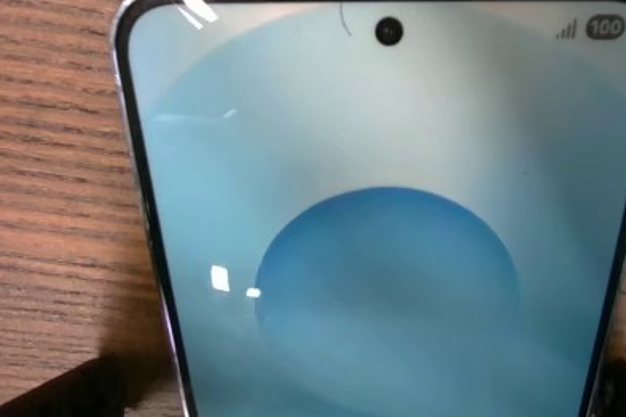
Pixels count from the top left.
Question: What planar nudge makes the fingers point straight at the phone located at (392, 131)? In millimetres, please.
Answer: right by 4 and up by 51

